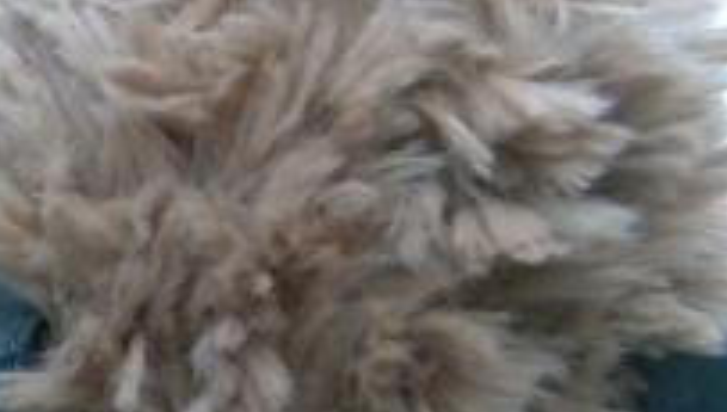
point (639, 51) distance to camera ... 0.08 metres
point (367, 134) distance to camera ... 0.07 metres
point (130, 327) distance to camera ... 0.07 metres
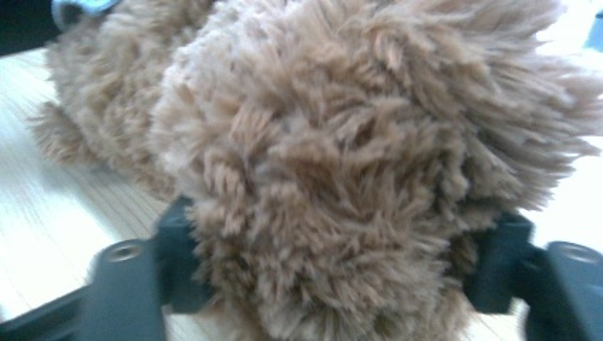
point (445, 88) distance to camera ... 0.06 metres
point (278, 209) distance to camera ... 0.07 metres
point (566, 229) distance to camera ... 0.16 metres
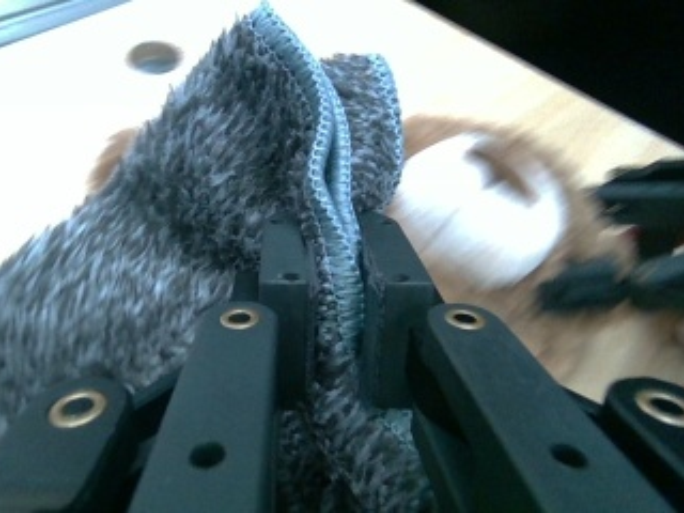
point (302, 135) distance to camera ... 0.11 metres
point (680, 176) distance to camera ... 0.24 metres
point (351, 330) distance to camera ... 0.09 metres
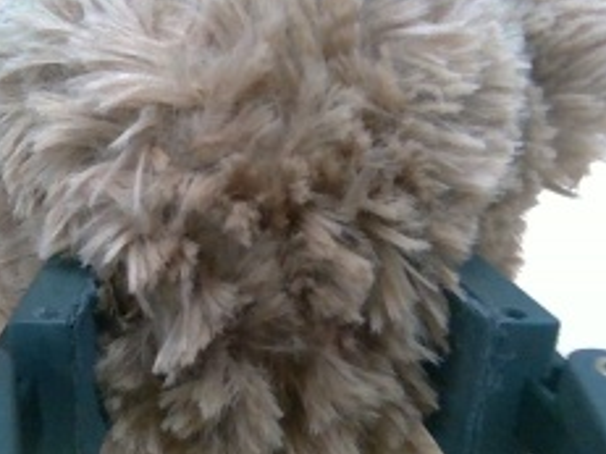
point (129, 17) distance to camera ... 0.08 metres
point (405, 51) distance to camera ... 0.08 metres
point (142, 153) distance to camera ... 0.07 metres
